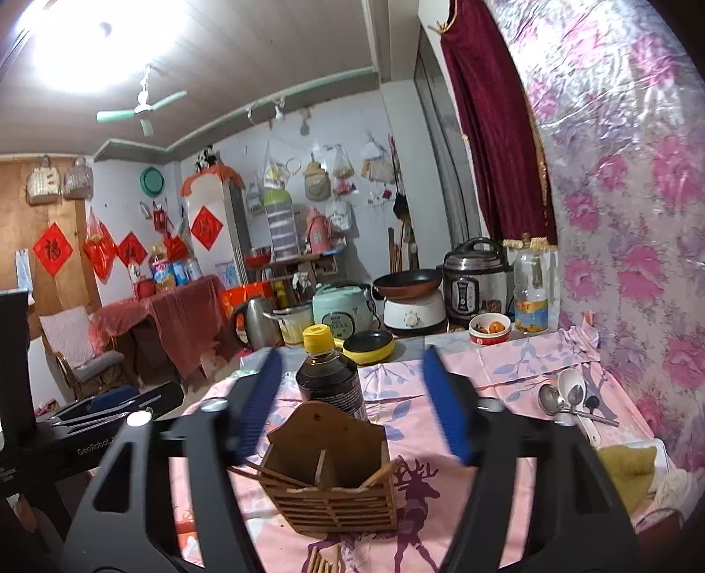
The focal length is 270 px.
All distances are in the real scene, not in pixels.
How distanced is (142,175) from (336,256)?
2.412 meters

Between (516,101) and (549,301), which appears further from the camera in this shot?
(549,301)

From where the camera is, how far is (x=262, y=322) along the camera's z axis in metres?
1.031

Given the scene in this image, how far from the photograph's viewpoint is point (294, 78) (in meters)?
1.712

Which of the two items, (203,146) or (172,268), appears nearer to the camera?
(172,268)

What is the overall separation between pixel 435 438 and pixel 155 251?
6.635ft

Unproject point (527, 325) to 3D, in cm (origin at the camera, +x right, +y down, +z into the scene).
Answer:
(47.7, 12.0, 62.4)

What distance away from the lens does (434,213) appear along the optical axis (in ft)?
7.068

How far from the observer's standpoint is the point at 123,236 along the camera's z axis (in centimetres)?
194.6

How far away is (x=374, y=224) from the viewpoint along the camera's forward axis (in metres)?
2.436

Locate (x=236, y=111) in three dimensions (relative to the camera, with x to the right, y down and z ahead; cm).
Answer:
(-106.9, -157.1, 196.8)

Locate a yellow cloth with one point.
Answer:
(625,467)

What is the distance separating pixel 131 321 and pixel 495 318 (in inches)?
78.38

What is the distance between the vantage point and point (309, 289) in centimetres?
216.3

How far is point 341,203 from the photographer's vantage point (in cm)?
239.7

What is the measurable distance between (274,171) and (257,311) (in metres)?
1.893

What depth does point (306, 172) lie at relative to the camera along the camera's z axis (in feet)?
7.832

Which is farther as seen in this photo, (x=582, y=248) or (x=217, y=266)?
(x=217, y=266)
